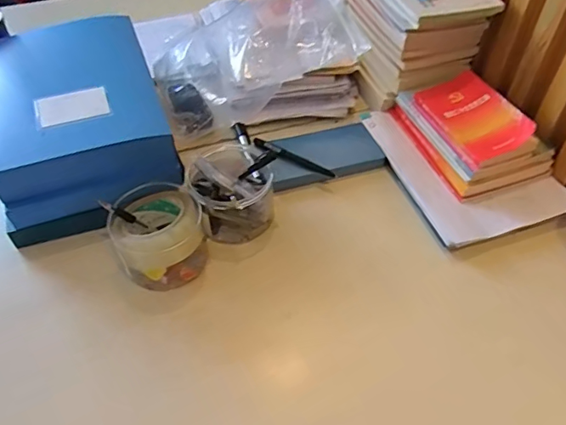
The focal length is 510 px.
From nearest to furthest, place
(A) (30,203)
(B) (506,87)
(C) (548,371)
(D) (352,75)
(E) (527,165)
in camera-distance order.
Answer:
(C) (548,371), (A) (30,203), (E) (527,165), (B) (506,87), (D) (352,75)

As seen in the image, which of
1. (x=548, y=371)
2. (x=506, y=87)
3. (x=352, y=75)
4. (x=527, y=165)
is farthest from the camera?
(x=352, y=75)

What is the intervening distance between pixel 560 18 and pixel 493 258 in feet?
1.130

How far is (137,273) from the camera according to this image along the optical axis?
68.4 centimetres

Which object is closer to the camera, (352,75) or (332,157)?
(332,157)

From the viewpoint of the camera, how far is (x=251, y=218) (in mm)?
730

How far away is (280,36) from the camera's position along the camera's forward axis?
3.050ft

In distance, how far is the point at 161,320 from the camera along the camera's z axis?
2.218ft

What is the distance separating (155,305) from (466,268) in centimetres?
42.9

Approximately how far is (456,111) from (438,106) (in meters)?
0.029

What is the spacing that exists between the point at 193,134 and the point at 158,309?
0.940ft

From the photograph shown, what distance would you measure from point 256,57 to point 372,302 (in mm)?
495

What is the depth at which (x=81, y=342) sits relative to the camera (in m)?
0.668

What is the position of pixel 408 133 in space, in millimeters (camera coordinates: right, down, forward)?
(211, -132, 852)

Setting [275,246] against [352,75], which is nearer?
[275,246]

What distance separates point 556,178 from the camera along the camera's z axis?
775 millimetres

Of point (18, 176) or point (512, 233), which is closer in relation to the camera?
point (18, 176)

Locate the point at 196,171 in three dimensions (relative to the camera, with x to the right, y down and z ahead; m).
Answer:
(-0.124, -0.059, 0.727)

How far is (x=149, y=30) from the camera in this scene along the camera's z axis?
3.588 feet

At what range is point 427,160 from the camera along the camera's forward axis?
2.616ft

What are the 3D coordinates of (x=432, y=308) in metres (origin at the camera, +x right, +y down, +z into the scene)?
(0.196, 0.126, 0.662)

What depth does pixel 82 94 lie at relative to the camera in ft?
2.379

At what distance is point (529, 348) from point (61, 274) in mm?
624
